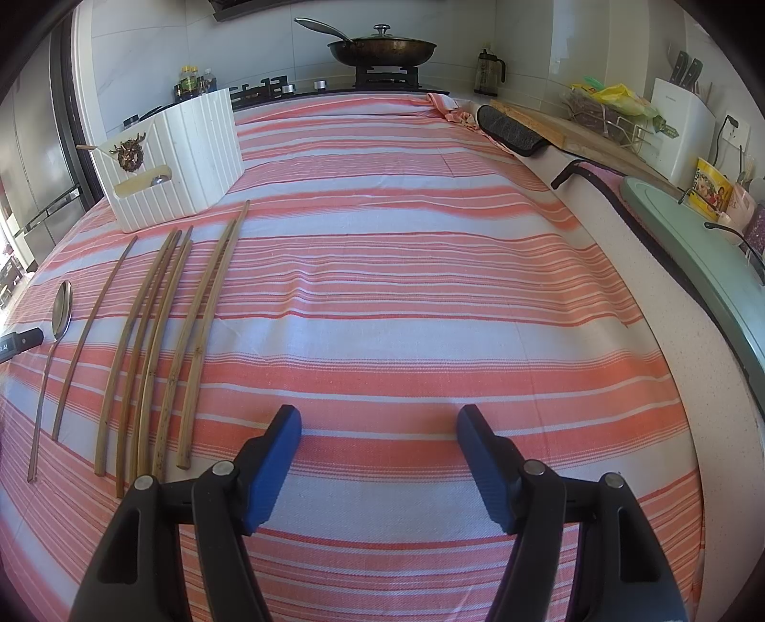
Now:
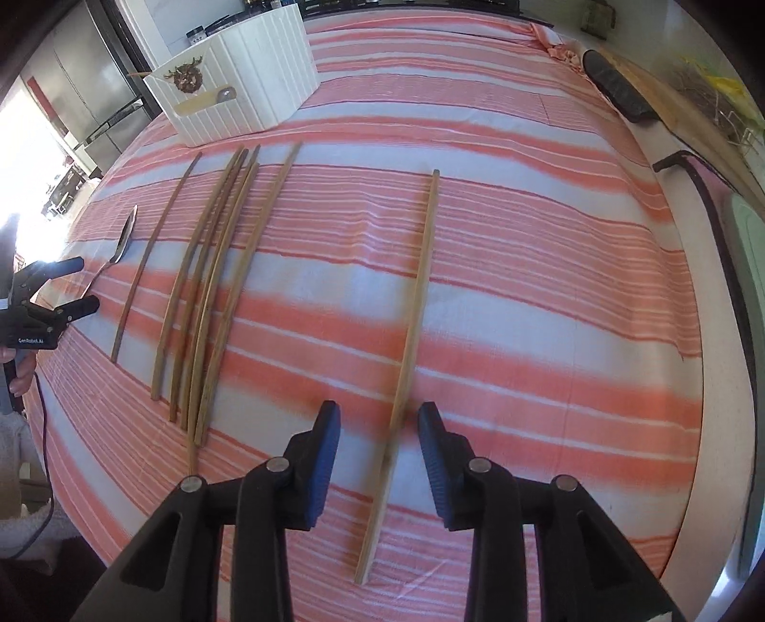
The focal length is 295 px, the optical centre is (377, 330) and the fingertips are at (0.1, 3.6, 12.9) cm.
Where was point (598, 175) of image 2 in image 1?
[504, 206]
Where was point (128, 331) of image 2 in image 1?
[69, 408]
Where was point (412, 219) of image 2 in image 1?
[343, 270]
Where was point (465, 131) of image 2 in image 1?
[379, 194]
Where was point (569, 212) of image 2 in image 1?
[484, 240]
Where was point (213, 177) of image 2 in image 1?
[149, 257]
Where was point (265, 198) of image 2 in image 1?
[201, 271]
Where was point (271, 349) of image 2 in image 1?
[221, 407]
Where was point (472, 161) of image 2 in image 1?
[389, 217]
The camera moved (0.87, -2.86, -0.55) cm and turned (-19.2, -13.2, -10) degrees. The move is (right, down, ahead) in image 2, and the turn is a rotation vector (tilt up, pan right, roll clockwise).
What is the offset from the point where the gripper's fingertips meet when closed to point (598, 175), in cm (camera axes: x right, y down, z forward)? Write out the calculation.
Match in image 1: (504, 206)
Lens distortion: too large to triangulate
Estimated depth ≈ 15.2 cm
Right of the camera ≈ 16.8 cm
Down from the camera ≈ -11.8 cm
Offset = (right, down, depth) - fingertips = (16.8, -11.8, 15.2) - (0.1, 3.6, 12.9) = (16.7, -15.4, 2.3) cm
Between the fingers? no
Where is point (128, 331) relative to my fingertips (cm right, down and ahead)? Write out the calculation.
Match in image 1: (69, 408)
Lens distortion: too large to triangulate
Estimated depth ≈ 16.5 cm
Right of the camera ≈ -19.0 cm
Down from the camera ≈ 0.1 cm
Offset = (right, down, depth) - fingertips = (-19.0, 0.1, 16.5) - (0.1, 3.6, 12.9) = (-19.1, -3.5, 3.6) cm
Between the fingers? no
